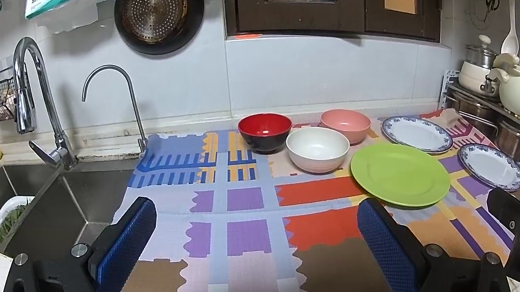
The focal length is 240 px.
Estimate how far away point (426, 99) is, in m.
0.690
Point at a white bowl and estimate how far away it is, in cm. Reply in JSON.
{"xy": [317, 148], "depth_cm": 52.5}
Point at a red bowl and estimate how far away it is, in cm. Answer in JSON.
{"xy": [264, 127], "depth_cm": 59.0}
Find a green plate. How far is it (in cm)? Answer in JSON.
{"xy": [399, 174], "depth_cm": 43.1}
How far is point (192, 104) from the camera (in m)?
0.623
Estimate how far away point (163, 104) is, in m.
0.612
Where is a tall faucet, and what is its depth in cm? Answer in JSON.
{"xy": [61, 154], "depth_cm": 50.1}
